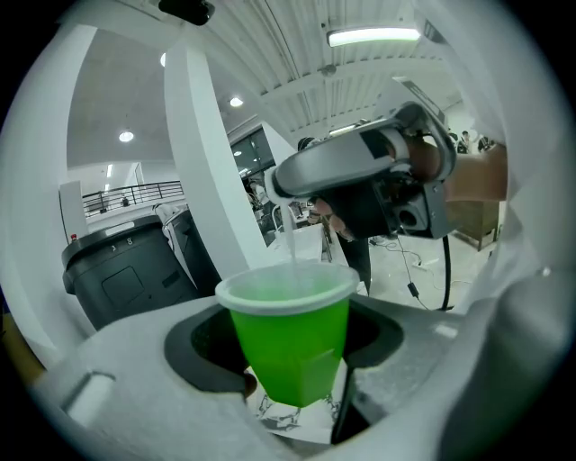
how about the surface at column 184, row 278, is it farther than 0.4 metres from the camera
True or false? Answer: true
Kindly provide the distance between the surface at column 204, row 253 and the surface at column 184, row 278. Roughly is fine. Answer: approx. 0.22 metres
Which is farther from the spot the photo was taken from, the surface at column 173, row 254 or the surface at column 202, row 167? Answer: the surface at column 173, row 254
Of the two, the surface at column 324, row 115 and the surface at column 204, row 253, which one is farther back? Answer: the surface at column 324, row 115
